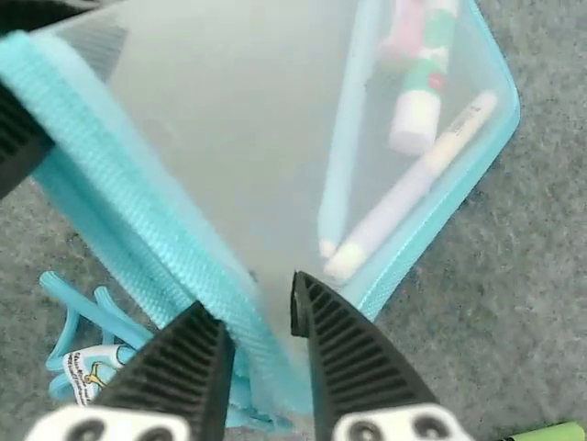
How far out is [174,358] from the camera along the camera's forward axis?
0.296ft

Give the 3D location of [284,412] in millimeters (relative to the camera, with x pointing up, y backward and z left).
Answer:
(-62, -135, 6)

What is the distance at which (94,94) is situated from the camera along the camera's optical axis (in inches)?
3.76

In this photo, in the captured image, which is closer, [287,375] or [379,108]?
[287,375]

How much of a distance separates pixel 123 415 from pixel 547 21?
0.277 meters

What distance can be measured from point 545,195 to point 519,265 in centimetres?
4.2

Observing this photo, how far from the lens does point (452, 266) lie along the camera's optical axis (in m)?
0.225

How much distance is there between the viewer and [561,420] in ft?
0.763

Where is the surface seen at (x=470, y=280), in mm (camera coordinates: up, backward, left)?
(-33, -226, -91)

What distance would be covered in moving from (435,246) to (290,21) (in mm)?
133

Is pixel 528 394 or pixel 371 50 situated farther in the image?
pixel 528 394

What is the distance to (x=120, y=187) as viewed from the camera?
9.6cm

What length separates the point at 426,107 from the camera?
213mm

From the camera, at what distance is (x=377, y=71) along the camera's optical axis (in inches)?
7.78

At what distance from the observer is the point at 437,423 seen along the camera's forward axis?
2.97 inches

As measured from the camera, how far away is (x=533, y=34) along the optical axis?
9.19 inches

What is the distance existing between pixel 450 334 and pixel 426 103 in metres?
0.123

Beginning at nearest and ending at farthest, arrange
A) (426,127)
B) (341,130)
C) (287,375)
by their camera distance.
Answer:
(287,375), (341,130), (426,127)

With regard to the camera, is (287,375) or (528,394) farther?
(528,394)

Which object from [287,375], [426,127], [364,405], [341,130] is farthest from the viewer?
[426,127]

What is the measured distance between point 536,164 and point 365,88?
113 millimetres

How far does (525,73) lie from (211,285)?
0.218 meters

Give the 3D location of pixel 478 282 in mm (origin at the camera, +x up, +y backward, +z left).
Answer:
(-34, -227, -96)
